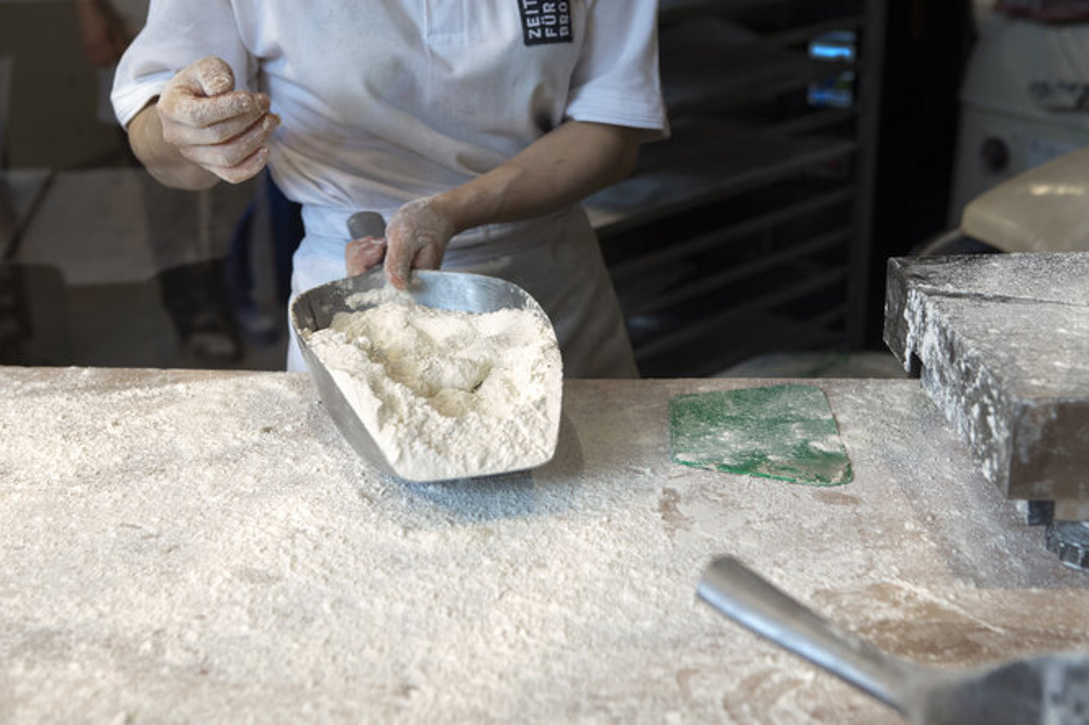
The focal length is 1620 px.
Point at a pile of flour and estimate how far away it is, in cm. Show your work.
Location: (447, 385)
Endpoints: (307, 339), (559, 418)
Span in pixels = sqrt((559 - 307)^2 + (418 - 339)^2) = 264 px
Actual span ≈ 18.2 cm
Distance = focal length * actual span / span in pixels = 1620 * 18.2 / 264 = 111.7 cm
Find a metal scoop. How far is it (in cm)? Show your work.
Location: (421, 292)
Endpoints: (313, 377), (480, 275)
Span in pixels = sqrt((480 - 313)^2 + (377 - 275)^2) = 196 px
Actual span ≈ 14.8 cm
Distance = focal length * actual span / span in pixels = 1620 * 14.8 / 196 = 122.3 cm
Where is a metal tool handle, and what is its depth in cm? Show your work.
Location: (804, 632)
Endpoints: (704, 573), (909, 693)
Span in pixels = sqrt((909 - 704)^2 + (693 - 573)^2) = 238 px
Actual span ≈ 12.8 cm
Distance = focal length * actual span / span in pixels = 1620 * 12.8 / 238 = 87.1 cm
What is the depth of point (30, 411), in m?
1.226
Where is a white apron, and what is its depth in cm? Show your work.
Location: (518, 262)
Endpoints: (305, 239), (619, 308)
Span in pixels = sqrt((619 - 305)^2 + (308 - 239)^2) = 321 px
Actual span ≈ 29.0 cm
Distance = focal length * actual span / span in pixels = 1620 * 29.0 / 321 = 146.4 cm
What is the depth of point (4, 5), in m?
1.891
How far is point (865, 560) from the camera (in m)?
1.023
